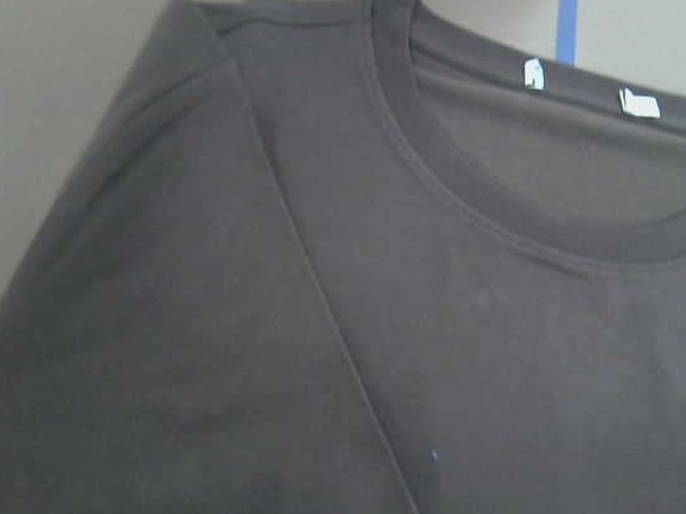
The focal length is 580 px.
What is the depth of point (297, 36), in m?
0.243
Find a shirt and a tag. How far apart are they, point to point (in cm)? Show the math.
Shirt: at (353, 291), depth ≈ 21.0 cm
Tag: at (634, 105), depth ≈ 27.4 cm
Difference in the image plane ≈ 15.6 cm
Depth difference = 27.4 − 21.0 = 6.4 cm
Total distance = √(difference in the image plane² + depth difference²) = √(15.6² + 6.4²) = 16.9 cm
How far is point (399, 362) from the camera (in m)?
0.205
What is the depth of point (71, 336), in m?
0.183
